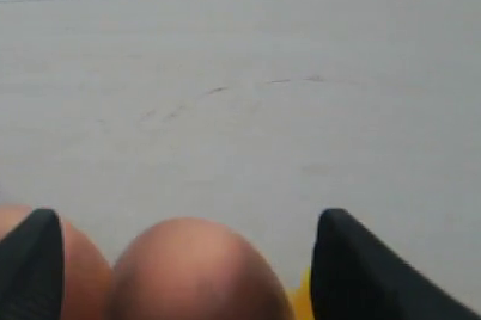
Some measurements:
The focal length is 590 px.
Prompt: How should I move — left/right, up/down — so the gripper aims at the egg at (195, 308)? [cm]
Response: 0.1 cm right / 0.1 cm down

Prompt: Depth estimate for the egg at (195, 308), please. [cm]
Response: ~10.5 cm

